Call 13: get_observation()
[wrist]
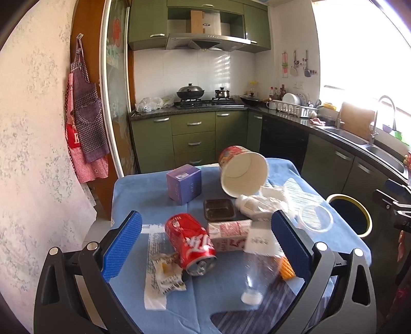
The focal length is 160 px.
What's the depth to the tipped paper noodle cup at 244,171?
18.7 inches

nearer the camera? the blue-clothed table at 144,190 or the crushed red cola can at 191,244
the crushed red cola can

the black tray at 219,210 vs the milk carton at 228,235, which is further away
the black tray

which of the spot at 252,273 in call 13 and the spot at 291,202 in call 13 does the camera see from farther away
the spot at 291,202 in call 13

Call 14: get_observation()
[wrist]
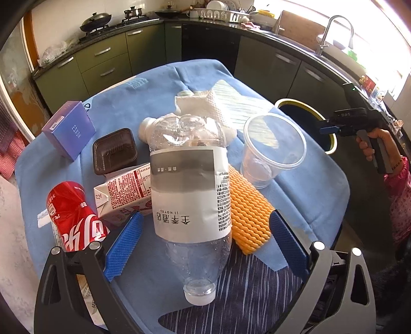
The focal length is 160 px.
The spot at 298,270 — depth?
2.4 inches

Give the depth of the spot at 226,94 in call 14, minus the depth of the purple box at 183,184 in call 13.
-2.0 inches

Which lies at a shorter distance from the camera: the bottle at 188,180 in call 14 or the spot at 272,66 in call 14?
the bottle at 188,180 in call 14

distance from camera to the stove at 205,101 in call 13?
68.7 inches

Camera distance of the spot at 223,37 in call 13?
49.3 inches

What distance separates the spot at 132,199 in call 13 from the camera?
16.8 inches

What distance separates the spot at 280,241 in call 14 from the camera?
3.5 inches

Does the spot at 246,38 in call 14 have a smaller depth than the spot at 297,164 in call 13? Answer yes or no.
yes

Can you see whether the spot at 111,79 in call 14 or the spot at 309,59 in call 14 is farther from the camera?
the spot at 111,79 in call 14

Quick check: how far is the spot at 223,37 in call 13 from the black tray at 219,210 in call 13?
69.9 inches

